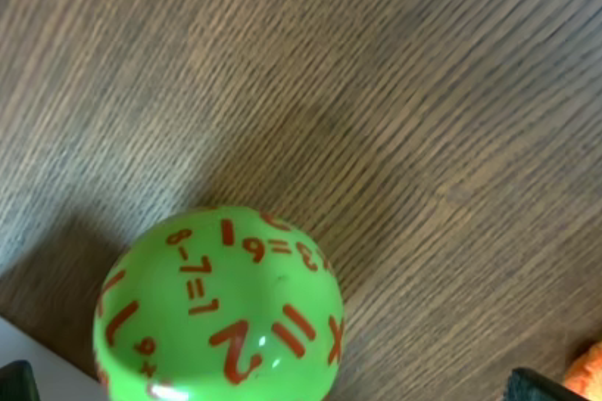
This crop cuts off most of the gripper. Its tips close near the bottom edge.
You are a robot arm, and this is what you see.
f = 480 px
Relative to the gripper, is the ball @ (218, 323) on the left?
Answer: Yes.
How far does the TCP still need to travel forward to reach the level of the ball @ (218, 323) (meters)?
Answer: 0.009
